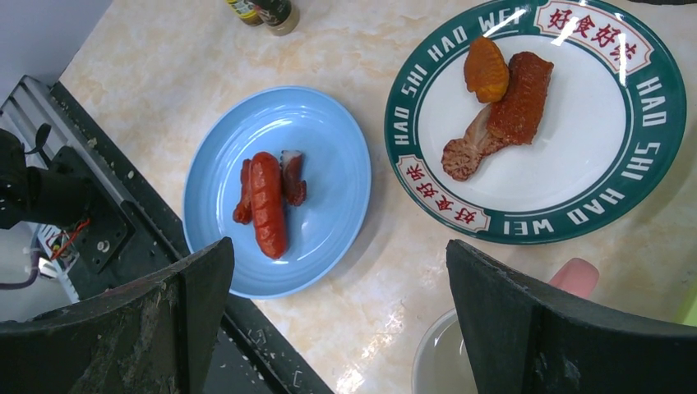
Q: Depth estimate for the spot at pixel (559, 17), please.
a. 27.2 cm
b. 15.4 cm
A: a
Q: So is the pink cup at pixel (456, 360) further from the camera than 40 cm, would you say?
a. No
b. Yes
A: a
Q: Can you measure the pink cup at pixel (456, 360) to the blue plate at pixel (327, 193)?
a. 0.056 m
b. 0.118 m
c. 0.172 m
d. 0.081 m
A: c
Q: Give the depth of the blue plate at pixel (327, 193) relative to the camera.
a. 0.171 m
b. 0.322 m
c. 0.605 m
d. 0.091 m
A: b
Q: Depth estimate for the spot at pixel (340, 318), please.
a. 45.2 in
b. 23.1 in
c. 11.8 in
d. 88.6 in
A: c
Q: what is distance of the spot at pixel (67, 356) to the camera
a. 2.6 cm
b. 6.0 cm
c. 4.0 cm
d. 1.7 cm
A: b
